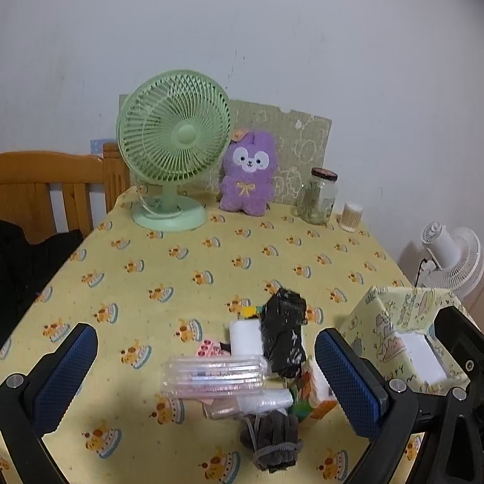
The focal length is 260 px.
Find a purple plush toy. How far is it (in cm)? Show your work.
Pixel: (250, 160)
Edges: (224, 169), (273, 175)
Size in pixels = √((273 − 224)² + (175 − 169)²) = 49 px
Physical size ≈ 12.3 cm
Depth = focal length × physical size ÷ size in pixels = 260 × 12.3 ÷ 49 = 65.3 cm
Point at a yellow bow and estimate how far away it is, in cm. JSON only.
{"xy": [245, 187], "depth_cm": 61.9}
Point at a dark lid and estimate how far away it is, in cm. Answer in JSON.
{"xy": [316, 171], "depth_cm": 59.3}
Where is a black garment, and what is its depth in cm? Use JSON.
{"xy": [12, 271], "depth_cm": 63.4}
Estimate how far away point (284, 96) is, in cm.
58.7
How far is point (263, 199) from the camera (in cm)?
63.4
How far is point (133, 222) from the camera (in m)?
0.57
